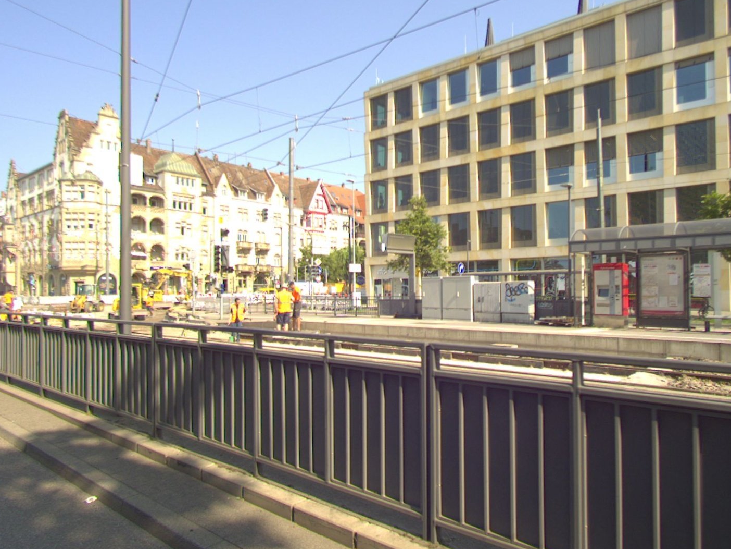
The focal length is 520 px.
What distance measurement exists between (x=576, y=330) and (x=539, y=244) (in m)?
23.9

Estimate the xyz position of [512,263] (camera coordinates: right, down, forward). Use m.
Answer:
(10.88, -0.80, 38.00)

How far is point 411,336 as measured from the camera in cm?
1594

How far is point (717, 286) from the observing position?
14174mm

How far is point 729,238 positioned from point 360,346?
31.6ft

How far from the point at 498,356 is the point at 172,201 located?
70658 millimetres

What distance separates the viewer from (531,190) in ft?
122

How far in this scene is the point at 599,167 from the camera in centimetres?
2884

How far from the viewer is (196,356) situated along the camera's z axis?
9216mm

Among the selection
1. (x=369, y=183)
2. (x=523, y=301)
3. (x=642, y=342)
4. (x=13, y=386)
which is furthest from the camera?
(x=369, y=183)

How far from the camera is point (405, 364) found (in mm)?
10863

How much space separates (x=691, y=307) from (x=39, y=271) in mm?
81702

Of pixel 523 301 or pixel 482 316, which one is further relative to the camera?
pixel 482 316

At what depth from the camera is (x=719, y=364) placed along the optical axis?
391 inches

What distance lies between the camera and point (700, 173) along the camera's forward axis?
97.4ft

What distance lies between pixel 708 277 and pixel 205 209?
245 feet

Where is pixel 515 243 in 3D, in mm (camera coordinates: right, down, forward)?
(11018, -2219, 37747)

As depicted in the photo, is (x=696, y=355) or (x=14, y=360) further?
(x=696, y=355)

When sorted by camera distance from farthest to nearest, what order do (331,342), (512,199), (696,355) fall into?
1. (512,199)
2. (331,342)
3. (696,355)

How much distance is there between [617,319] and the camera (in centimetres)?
1545

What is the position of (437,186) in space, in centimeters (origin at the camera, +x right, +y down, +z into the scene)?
(598, -697, 4253)

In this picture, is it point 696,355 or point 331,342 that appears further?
point 331,342

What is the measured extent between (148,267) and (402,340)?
2476 inches
